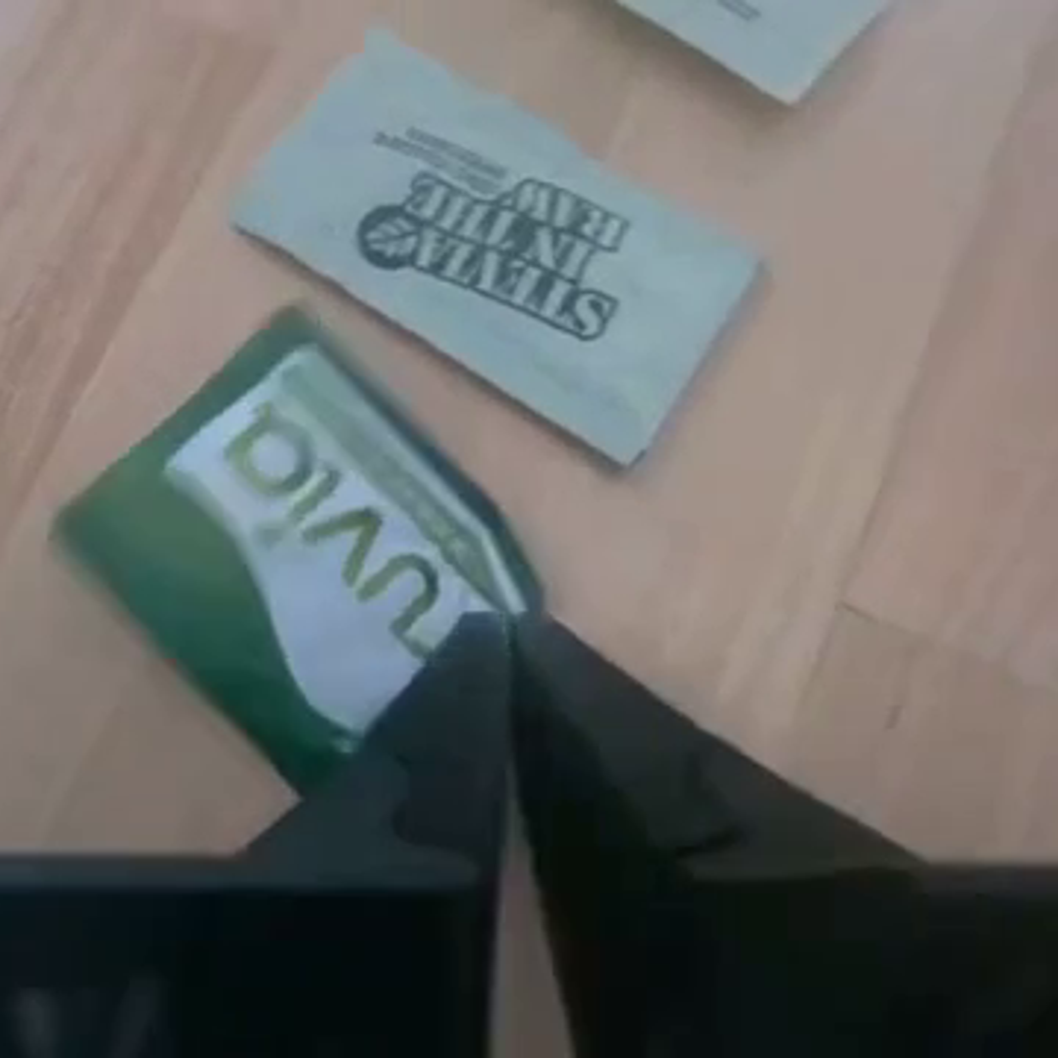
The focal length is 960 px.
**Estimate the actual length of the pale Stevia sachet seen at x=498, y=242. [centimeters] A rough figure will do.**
~6 centimeters

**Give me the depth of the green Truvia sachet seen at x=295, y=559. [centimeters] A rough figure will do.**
~10 centimeters

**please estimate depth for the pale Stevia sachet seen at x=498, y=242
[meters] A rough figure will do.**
~0.11 meters

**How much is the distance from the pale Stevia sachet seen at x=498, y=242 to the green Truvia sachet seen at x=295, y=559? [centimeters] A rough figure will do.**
~5 centimeters

